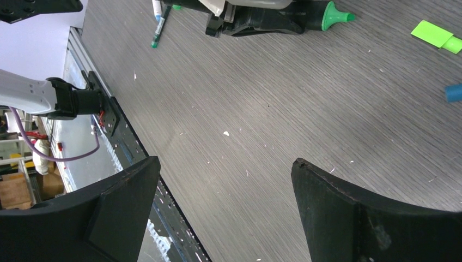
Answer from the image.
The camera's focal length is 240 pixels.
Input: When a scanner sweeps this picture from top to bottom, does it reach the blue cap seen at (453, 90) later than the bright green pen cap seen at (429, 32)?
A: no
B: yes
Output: B
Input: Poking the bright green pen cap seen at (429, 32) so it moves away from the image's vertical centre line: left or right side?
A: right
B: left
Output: B
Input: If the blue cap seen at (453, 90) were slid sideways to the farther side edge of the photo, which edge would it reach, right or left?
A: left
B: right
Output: A
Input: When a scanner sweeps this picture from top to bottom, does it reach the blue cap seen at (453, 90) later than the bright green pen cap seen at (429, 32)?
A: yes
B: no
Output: A
